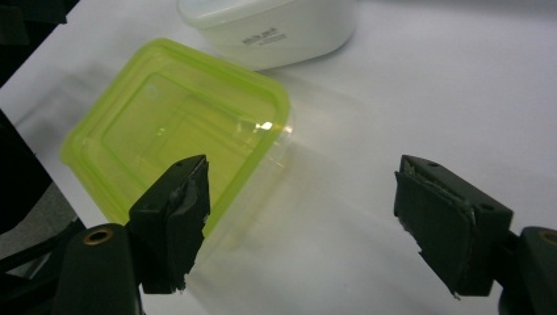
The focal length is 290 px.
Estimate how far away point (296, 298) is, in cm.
15.1
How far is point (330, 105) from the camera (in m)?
0.189
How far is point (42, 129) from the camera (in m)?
0.321
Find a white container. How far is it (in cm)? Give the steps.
Location: (266, 34)
Edges: (202, 34), (350, 34)
Size in the image = 350 - 202 = 148 px
Physical size ≈ 9.7 cm
Distance from the camera = focal length · physical size / size in the image = 290 · 9.7 / 148 = 19.0 cm
